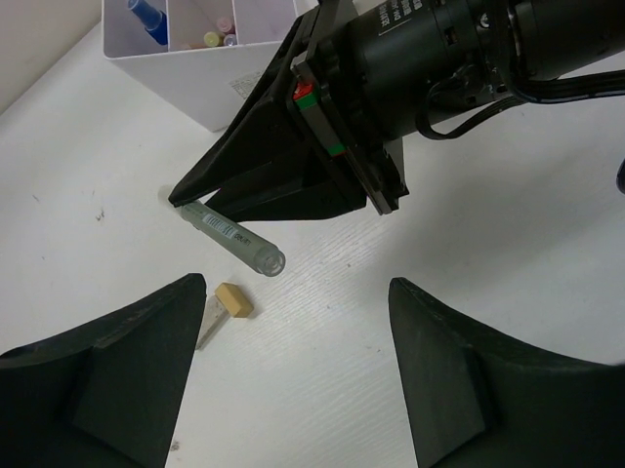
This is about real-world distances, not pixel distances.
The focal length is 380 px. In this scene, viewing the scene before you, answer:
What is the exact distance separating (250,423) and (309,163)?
0.26 m

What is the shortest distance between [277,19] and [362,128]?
1.016 ft

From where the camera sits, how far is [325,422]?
30.3cm

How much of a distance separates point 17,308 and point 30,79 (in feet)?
1.12

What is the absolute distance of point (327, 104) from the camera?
13.6 centimetres

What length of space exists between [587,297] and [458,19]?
0.22 metres

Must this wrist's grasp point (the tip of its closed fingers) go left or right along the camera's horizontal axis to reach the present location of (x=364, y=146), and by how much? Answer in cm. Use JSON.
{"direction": "right", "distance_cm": 2.8}

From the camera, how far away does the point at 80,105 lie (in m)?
0.51

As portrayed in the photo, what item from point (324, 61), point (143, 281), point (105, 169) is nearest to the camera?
point (324, 61)

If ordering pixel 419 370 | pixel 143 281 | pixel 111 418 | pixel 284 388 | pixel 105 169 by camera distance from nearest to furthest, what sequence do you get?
pixel 111 418
pixel 419 370
pixel 284 388
pixel 143 281
pixel 105 169

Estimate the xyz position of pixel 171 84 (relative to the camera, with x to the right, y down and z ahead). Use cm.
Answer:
(-12.0, -13.6, 33.1)

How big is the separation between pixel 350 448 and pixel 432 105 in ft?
0.84

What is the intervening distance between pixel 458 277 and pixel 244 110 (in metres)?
0.20

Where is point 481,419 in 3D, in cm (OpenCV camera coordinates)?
(3.2, 3.3, 6.9)

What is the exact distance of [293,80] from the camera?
0.465ft

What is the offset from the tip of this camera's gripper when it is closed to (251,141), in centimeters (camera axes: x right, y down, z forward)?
(-1.7, -5.6, 0.2)

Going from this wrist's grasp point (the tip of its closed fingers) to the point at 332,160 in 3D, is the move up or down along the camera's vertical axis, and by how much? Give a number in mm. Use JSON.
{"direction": "up", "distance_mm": 49}

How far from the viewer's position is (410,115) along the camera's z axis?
15.8 cm

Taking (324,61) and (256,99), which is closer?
(324,61)

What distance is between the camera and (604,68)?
28.1 cm

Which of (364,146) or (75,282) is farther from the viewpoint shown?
(75,282)

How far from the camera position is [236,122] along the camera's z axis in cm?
18.1

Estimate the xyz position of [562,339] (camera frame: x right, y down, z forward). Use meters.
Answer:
(0.172, 0.068, 0.256)

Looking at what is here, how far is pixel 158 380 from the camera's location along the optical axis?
106 millimetres

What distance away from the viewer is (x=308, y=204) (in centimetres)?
17.0

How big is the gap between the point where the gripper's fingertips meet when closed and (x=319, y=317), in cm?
18.2

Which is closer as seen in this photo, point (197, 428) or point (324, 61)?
point (324, 61)
